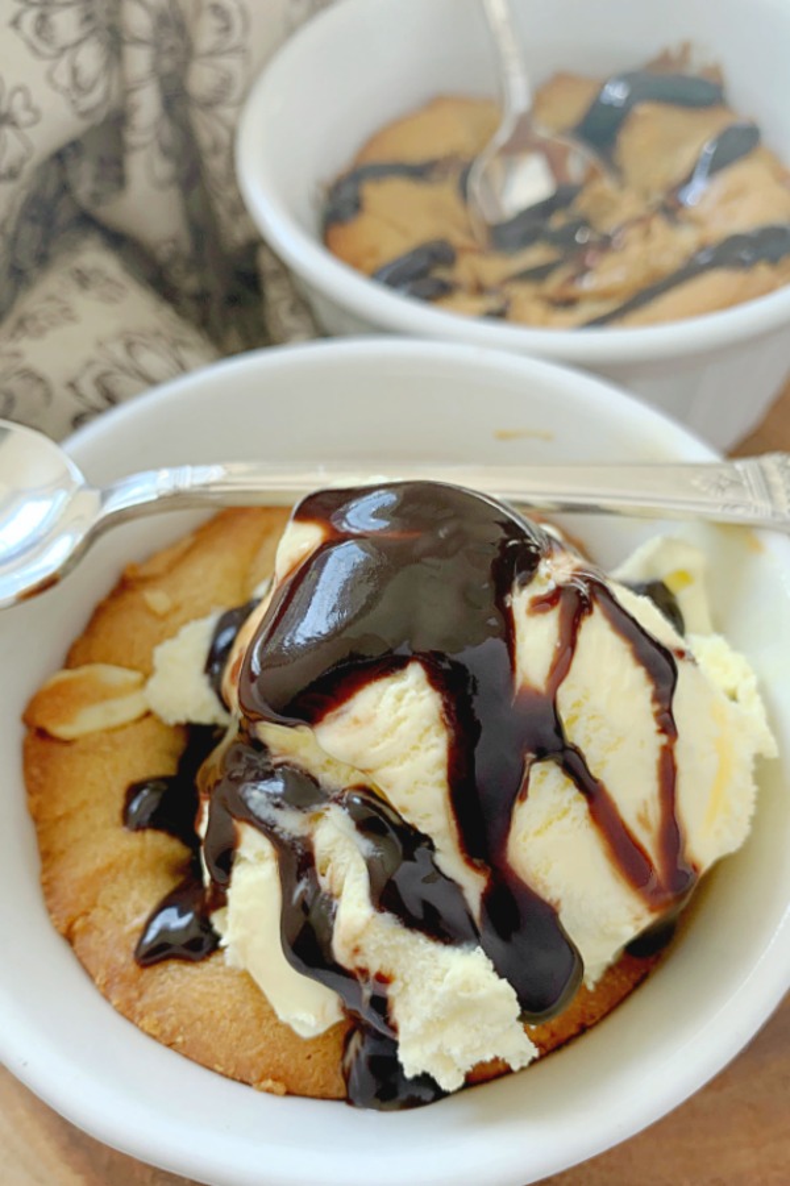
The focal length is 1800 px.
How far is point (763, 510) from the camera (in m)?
0.263
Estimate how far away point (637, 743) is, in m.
0.235
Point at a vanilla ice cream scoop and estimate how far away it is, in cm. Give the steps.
Pixel: (461, 778)
Opposite edges: (350, 1094), (577, 552)
Size in the image = √((577 - 350)² + (1094 - 552)²) = 588 px
Real size ≈ 7.6 cm
Distance = focal length · real size / size in the image = 1800 · 7.6 / 588 = 23.3 cm
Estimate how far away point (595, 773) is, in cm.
23.3
